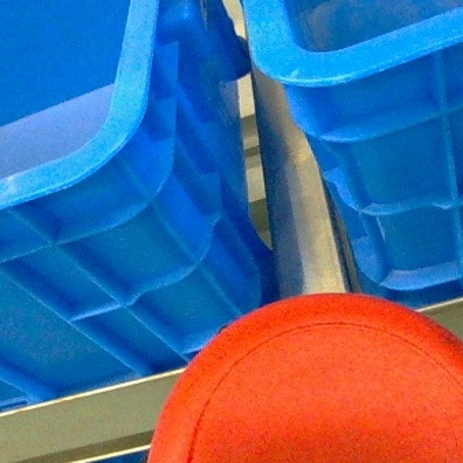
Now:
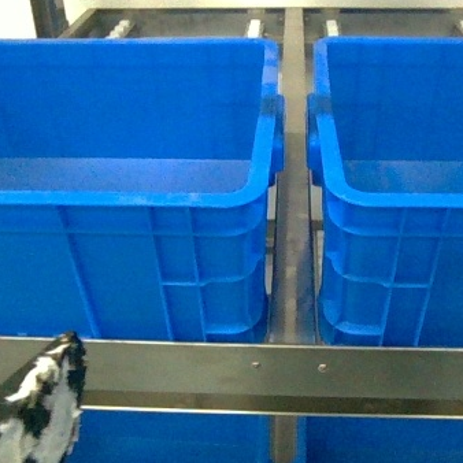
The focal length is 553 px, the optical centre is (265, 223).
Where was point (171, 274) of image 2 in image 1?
[80, 301]
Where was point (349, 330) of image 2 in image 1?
[408, 285]
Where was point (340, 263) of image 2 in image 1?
[350, 192]
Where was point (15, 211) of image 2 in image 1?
out of view
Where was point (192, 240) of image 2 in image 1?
[65, 251]
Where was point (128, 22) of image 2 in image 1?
out of view
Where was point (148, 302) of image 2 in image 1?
[75, 343]
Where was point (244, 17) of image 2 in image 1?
out of view
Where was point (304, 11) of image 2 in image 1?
out of view
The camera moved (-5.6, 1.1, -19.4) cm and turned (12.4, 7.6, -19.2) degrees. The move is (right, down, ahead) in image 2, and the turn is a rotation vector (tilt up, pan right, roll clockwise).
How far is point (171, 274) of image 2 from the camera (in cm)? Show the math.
Same point in image 1: (80, 301)
Lens distortion: small
Corrected for the turn = (80, 301) rotated by (-12.4, -7.6, 19.2) degrees = (-54, 348)
Shift in x = -54 - 171 = -225 px
Pixels from centre = -54 - 265 = -319 px
Depth = (focal length · move right - pixels from centre · move ahead) / shift = (553 · (-5.6) - (-319) · (-19.4)) / (-225) = (-3096.8 - 6188.6) / (-225) = -9285.4 / (-225) = 41.3 cm
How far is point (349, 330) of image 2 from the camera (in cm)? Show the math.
Same point in image 1: (408, 285)
Lens distortion: small
Corrected for the turn = (408, 285) rotated by (-12.4, -7.6, 19.2) degrees = (289, 440)
Shift in y = 440 - 330 = 110 px
Pixels from centre = 440 - 223 = 217 px
Depth = (focal length · move down - pixels from centre · move ahead) / shift = (553 · 1.1 - 217 · (-19.4)) / 110 = (608.3 - (-4209.8)) / 110 = 4818.1 / 110 = 43.8 cm
